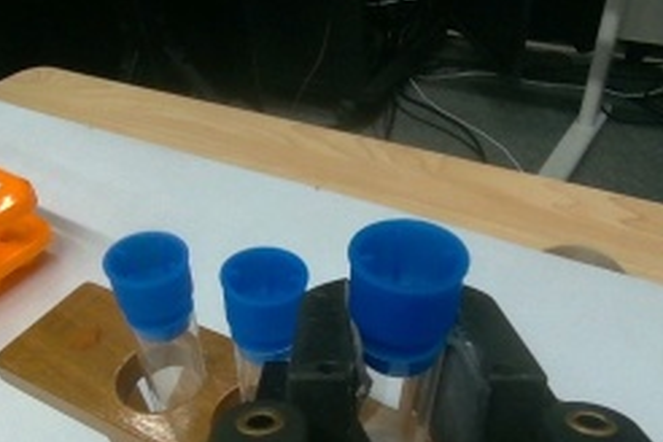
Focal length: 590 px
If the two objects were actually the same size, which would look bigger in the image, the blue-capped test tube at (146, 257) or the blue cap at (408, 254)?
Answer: the blue cap
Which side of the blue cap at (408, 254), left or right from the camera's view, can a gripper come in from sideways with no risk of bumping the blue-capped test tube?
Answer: right
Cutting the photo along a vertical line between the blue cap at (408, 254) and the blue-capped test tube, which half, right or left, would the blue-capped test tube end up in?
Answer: left
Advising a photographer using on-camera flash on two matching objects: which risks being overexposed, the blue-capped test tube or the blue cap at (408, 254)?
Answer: the blue cap
